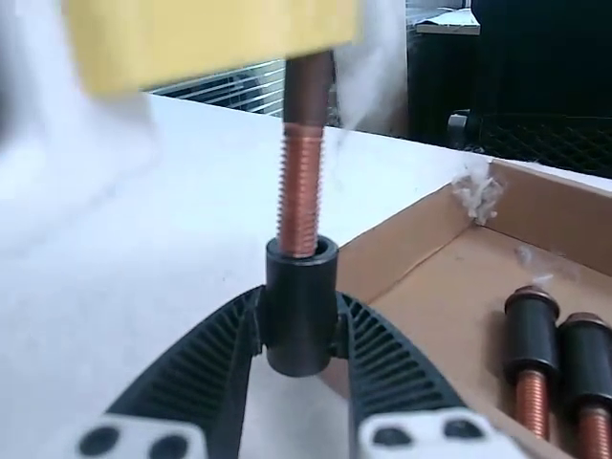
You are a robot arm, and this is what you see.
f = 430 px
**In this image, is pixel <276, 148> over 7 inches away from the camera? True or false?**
true

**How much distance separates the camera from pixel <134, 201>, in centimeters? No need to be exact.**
approx. 31 centimeters

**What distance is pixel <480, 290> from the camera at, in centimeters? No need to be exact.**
approx. 19 centimeters

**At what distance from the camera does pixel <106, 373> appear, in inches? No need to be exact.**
approx. 7 inches

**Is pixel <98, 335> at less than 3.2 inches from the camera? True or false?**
false

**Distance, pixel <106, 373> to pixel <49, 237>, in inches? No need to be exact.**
approx. 5 inches

